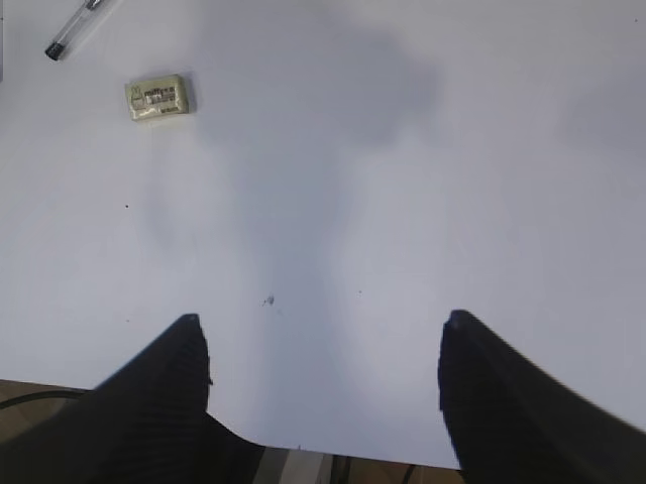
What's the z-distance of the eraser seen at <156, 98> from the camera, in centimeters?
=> approx. 28.9 cm
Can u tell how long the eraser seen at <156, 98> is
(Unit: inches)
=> approx. 1.4 in
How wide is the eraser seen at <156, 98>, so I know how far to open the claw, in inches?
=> approx. 0.9 in
